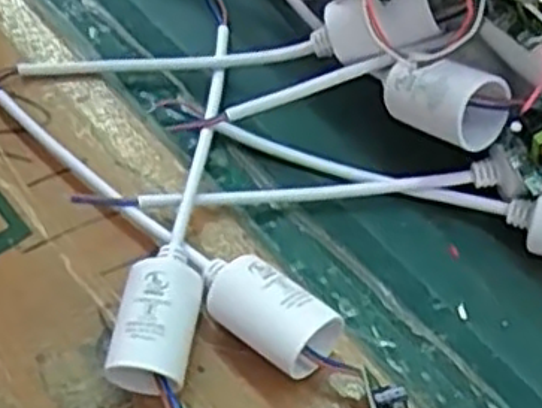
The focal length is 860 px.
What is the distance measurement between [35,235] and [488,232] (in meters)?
0.18

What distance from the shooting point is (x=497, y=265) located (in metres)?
0.34

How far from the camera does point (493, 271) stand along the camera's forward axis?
33.8 cm

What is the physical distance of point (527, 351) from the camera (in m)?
0.32

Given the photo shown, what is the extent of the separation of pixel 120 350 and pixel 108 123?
0.13 meters

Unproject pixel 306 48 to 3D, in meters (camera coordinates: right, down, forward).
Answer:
(0.015, -0.065, 0.377)

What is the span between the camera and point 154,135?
15.02 inches

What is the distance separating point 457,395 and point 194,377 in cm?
9.7

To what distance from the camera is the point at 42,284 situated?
336 millimetres

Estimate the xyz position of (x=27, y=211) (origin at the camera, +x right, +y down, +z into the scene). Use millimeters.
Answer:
(-100, 4, 353)

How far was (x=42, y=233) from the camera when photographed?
0.35 m

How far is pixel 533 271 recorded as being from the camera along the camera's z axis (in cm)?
33.5

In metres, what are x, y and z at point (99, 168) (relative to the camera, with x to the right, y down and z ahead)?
(-0.073, -0.014, 0.368)

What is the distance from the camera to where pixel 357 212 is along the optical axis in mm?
358

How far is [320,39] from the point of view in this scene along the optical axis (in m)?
0.37
